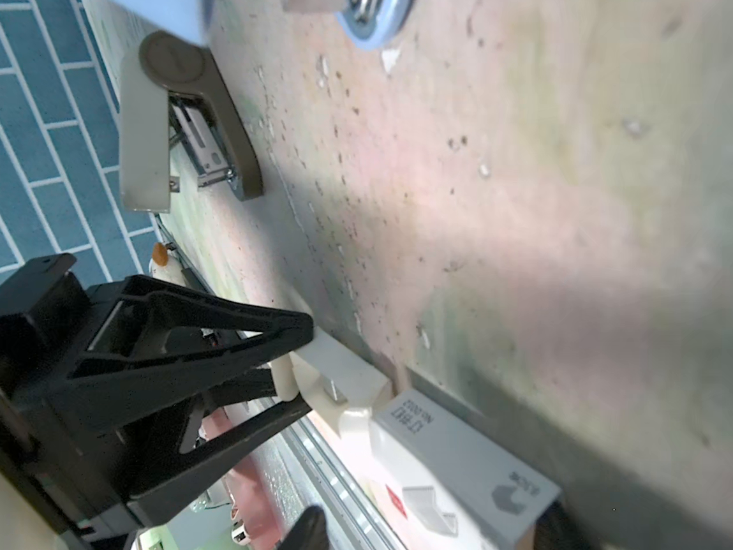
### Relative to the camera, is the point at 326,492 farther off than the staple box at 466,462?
Yes.

